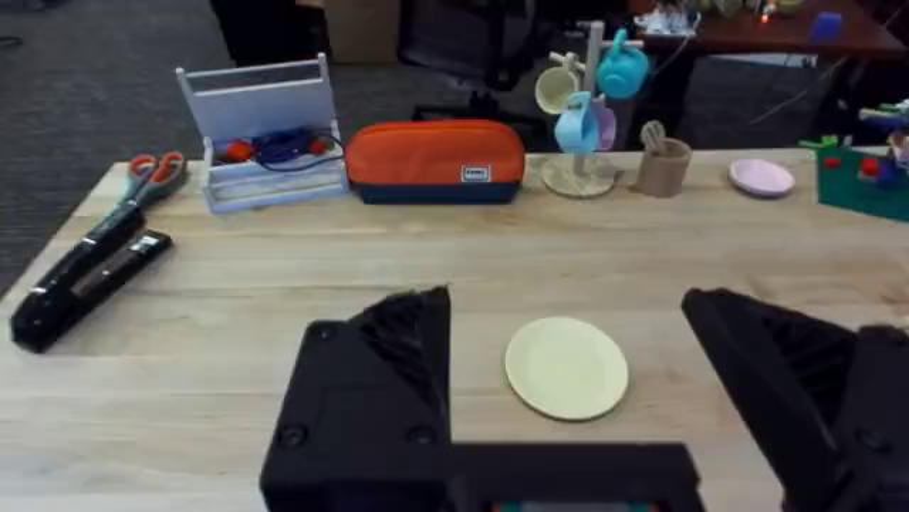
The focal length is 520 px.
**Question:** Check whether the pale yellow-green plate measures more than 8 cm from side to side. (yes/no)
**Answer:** yes

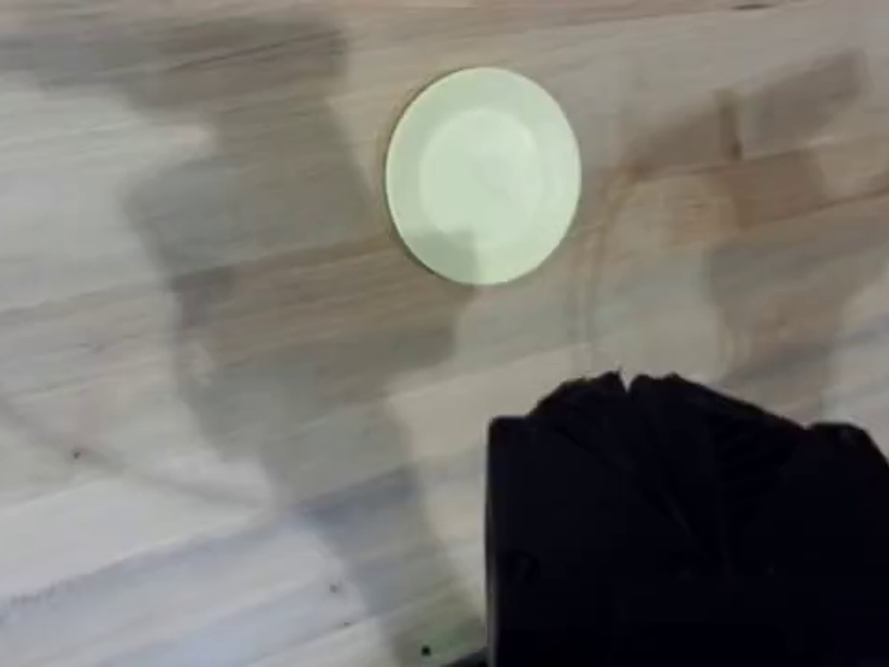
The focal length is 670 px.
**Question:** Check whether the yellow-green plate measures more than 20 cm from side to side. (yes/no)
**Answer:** no

